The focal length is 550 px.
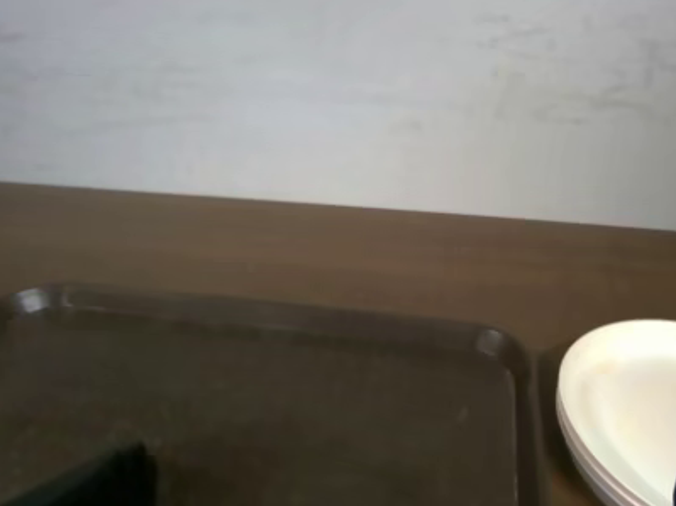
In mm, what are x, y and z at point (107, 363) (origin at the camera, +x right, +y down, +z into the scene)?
(-160, 78, 407)

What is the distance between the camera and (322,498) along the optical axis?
29.1 cm

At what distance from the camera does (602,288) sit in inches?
18.38

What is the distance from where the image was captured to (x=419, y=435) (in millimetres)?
325

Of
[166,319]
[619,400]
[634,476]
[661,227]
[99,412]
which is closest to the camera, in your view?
[634,476]

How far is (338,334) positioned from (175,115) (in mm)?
365

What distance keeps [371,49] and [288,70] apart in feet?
0.302

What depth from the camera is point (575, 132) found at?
1.811 ft

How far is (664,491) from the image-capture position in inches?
10.62

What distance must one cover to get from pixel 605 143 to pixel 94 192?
0.599 m

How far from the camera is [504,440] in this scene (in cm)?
31.8

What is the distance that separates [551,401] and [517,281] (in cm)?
16.0

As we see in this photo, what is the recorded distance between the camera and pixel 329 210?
0.642 meters

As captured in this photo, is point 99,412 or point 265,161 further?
point 265,161

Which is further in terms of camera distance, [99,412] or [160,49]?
[160,49]

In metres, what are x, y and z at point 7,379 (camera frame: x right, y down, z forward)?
(-0.219, 0.086, 0.395)

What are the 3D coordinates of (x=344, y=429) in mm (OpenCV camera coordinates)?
(5, 108, 335)

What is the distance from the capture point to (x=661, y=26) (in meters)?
0.489

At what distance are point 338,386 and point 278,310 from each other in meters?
0.095

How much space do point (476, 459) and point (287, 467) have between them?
0.355 ft

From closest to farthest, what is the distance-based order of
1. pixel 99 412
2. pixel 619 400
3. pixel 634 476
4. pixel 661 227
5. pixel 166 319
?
pixel 634 476 → pixel 619 400 → pixel 99 412 → pixel 166 319 → pixel 661 227

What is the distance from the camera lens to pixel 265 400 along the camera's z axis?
1.188 ft
